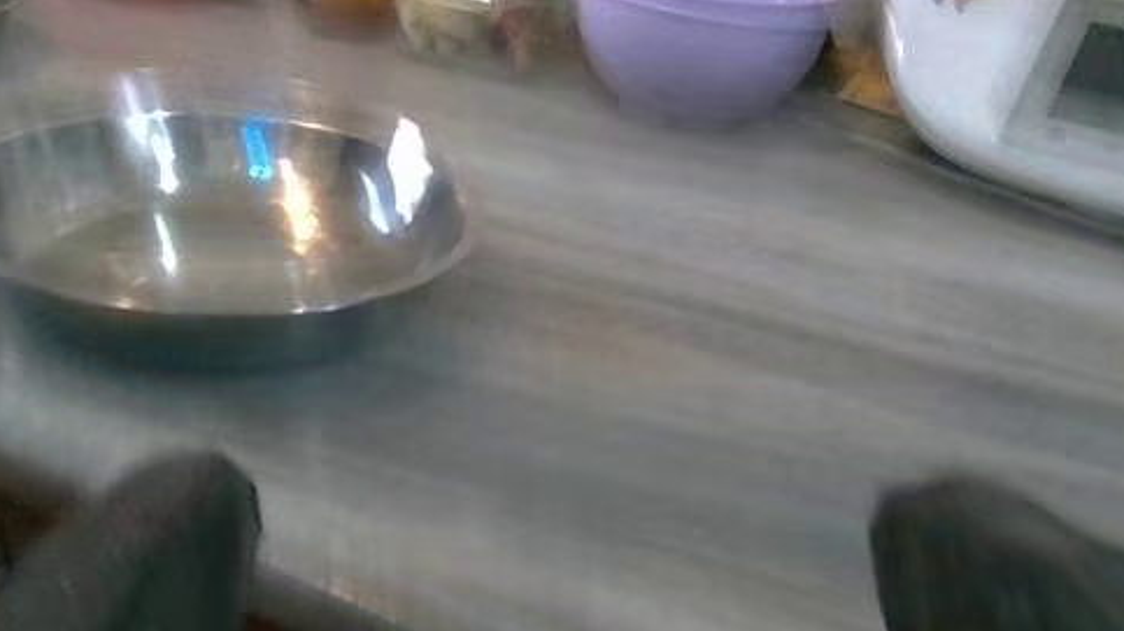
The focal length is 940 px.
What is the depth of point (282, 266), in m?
0.30
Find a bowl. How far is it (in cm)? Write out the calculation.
Location: (673, 66)
Edges: (584, 42), (797, 83)
Size in the image = sqrt((797 - 584)^2 + (83 - 42)^2) = 217 px
Physical size ≈ 11.6 cm
Depth = focal length * physical size / size in the image = 940 * 11.6 / 217 = 50.2 cm
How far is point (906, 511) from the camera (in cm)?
9.6
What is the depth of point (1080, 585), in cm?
7.2
